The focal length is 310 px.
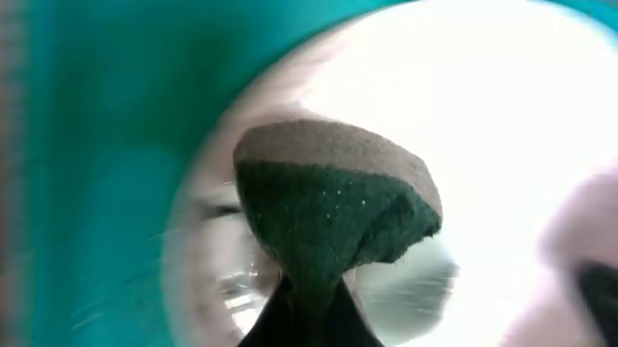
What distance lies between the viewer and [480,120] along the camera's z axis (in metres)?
0.122

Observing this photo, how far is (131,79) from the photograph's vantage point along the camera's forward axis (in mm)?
98

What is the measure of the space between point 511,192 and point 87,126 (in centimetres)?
16.4

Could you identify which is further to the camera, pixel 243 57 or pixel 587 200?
pixel 587 200

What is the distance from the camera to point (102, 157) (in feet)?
0.344

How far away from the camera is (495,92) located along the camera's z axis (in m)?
0.119

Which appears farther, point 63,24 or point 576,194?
point 576,194

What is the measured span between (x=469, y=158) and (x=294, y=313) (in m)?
0.097

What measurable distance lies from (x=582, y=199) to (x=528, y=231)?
28 millimetres

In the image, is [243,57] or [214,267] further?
[214,267]

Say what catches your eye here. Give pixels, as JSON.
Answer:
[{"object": "green sponge", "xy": [333, 212]}]

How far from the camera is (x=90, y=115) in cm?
10.0

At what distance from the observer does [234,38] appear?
0.099 metres

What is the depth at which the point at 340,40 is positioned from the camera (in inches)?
4.18

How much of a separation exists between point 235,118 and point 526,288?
0.160m

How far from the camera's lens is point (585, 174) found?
136 mm

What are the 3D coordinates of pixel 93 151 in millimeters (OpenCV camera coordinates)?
(-72, -8, 104)

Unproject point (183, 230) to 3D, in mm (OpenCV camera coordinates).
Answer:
(-47, 21, 118)
